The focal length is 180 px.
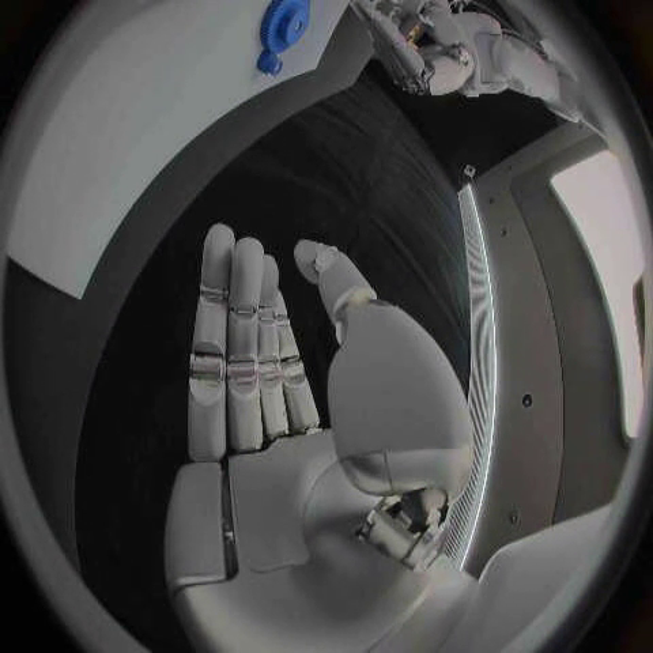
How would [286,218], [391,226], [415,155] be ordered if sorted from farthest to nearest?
1. [415,155]
2. [391,226]
3. [286,218]

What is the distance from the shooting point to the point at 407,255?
1027 millimetres

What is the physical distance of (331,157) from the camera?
0.792 meters

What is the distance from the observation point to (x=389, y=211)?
992 millimetres

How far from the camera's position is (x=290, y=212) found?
639 mm

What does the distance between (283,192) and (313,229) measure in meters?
0.167

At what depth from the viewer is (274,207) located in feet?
1.978

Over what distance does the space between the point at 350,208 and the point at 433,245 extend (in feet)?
2.825

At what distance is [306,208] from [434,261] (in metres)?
1.066

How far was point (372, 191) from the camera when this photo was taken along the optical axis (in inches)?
36.67

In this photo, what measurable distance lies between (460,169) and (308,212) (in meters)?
2.917

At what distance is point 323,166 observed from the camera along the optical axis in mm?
756

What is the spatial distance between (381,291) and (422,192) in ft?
3.585

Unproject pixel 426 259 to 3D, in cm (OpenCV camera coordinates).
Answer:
(74.4, -37.8, 115.3)

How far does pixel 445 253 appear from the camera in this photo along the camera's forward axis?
137.7 centimetres

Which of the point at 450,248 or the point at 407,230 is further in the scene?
the point at 450,248

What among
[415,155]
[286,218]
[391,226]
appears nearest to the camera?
[286,218]

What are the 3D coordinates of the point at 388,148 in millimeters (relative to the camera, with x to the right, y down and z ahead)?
(519, -1102, 1127)

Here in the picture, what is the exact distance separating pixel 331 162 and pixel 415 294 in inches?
29.98

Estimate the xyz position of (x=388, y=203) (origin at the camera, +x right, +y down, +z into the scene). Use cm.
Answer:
(41.0, -60.2, 99.7)

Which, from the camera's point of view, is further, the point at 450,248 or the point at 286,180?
the point at 450,248

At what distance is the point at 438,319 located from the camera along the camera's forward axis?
1149 millimetres
